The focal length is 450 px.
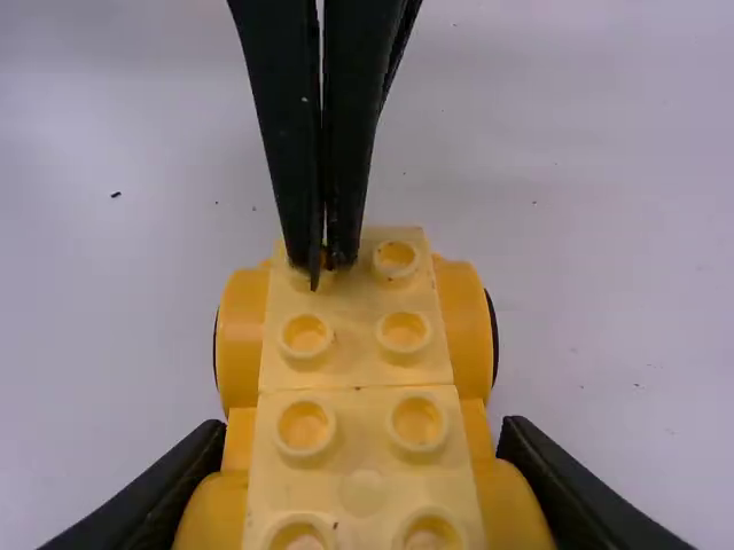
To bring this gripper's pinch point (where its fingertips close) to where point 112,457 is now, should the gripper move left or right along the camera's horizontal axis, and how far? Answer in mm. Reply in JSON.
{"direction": "left", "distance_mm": 59}

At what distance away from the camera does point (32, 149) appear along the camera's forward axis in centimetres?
17.8

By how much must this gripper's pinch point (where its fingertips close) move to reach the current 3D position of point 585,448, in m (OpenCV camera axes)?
(0.050, 0.005, 0.010)

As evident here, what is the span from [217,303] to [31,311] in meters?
0.05

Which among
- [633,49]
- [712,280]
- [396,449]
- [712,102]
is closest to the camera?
[396,449]

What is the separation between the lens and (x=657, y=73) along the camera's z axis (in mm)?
225

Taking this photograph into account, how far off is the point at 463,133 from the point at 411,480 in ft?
0.52

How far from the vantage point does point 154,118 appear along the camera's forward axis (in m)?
0.19

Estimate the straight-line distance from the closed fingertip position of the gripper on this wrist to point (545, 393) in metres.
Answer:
0.05

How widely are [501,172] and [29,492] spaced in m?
0.17

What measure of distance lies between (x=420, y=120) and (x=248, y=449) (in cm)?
16.0

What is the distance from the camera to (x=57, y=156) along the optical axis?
0.18 m

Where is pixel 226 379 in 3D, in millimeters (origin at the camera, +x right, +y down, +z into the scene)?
(-26, 18, 83)

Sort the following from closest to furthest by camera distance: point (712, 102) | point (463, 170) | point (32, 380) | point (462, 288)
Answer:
point (462, 288), point (32, 380), point (463, 170), point (712, 102)

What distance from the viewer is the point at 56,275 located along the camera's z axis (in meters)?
0.14

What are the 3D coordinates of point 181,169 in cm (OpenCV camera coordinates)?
(-7.1, -4.3, 17.1)

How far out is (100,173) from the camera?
169mm

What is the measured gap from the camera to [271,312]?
82 mm

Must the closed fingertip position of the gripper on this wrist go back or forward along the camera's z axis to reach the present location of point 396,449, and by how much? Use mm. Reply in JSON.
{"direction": "back", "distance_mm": 29}

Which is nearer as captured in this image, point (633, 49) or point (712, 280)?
point (712, 280)

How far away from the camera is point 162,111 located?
0.648 ft

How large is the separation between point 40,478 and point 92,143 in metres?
0.14

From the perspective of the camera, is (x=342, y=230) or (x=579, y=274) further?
(x=579, y=274)

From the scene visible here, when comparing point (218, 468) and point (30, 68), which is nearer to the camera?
point (218, 468)

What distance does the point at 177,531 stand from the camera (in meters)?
0.06

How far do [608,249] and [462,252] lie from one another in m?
0.05

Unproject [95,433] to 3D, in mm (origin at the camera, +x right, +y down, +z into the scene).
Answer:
(-65, 37, 106)
